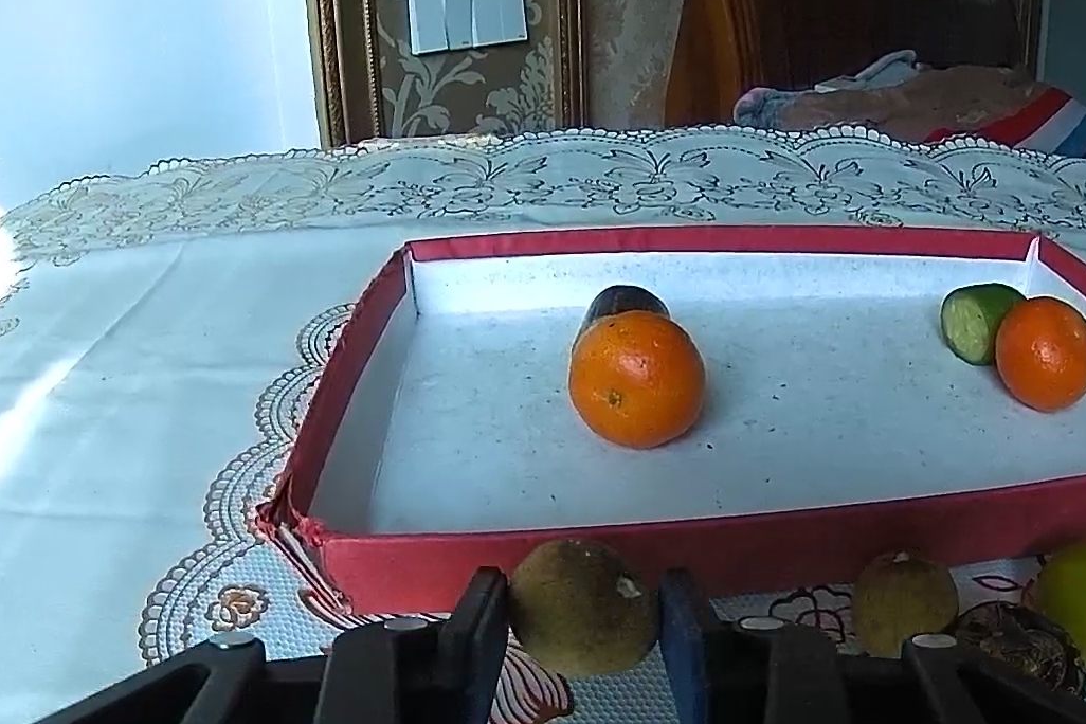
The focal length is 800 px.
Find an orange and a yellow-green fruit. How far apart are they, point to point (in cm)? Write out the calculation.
Orange: at (1046, 344), depth ≈ 25.4 cm
Yellow-green fruit: at (581, 611), depth ≈ 13.5 cm
Offset across the image ≈ 17.9 cm
Depth offset = 25.4 - 13.5 = 11.9 cm
Straight-line distance = √(offset across the image² + depth offset²) = √(17.9² + 11.9²) = 21.5 cm
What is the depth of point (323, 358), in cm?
31.7
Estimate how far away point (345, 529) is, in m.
0.214
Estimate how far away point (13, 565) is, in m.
0.204
